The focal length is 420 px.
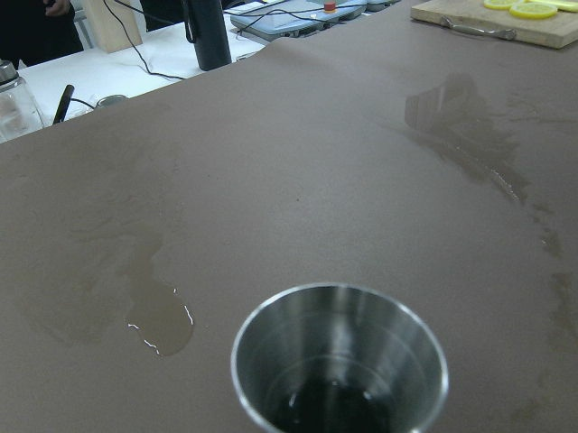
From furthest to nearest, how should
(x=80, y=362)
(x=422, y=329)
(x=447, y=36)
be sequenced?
(x=447, y=36) → (x=80, y=362) → (x=422, y=329)

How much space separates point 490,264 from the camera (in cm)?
26.6

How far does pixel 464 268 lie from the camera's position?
26.6 cm

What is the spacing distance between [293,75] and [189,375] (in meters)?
0.415

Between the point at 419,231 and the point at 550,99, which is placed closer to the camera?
the point at 419,231

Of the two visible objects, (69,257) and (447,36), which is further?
(447,36)

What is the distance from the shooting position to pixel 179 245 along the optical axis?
0.309 meters

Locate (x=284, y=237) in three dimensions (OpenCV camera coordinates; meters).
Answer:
(-0.004, 0.014, 0.304)

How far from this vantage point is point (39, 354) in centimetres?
24.7

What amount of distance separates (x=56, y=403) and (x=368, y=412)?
0.535ft

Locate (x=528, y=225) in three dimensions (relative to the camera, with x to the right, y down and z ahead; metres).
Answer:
(0.165, 0.005, 0.290)

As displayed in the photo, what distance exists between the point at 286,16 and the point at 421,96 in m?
0.681

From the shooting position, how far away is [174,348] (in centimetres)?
24.1

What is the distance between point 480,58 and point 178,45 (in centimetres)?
75.6

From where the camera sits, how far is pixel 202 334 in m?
0.247

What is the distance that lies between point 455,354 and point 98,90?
0.858m

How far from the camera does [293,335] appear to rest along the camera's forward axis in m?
0.216

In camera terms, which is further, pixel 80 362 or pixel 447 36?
pixel 447 36

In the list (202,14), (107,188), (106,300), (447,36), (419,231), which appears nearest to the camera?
(106,300)

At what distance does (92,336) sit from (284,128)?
0.268m

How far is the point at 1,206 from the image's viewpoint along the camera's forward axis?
0.373 meters

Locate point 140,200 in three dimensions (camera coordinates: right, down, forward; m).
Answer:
(-0.127, -0.016, 0.358)

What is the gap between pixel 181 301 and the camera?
26.8 centimetres
